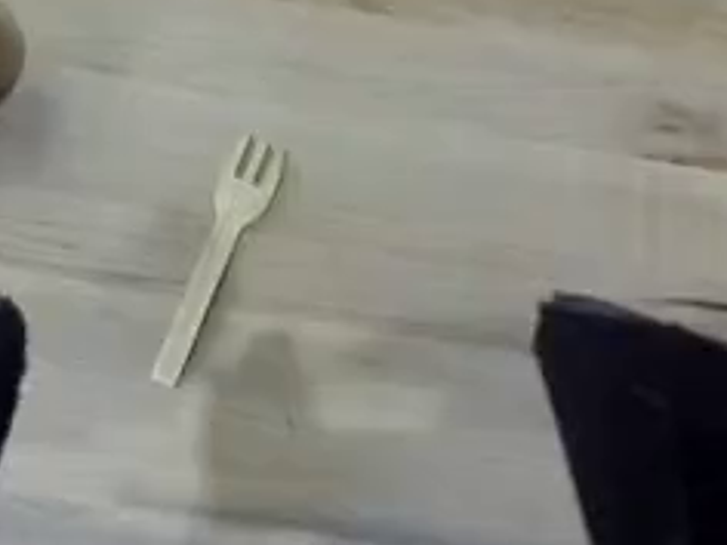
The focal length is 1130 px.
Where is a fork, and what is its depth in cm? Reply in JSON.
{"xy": [220, 257], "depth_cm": 47.6}
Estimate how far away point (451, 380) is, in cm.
47.4
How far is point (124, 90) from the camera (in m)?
0.489
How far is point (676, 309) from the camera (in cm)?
47.7
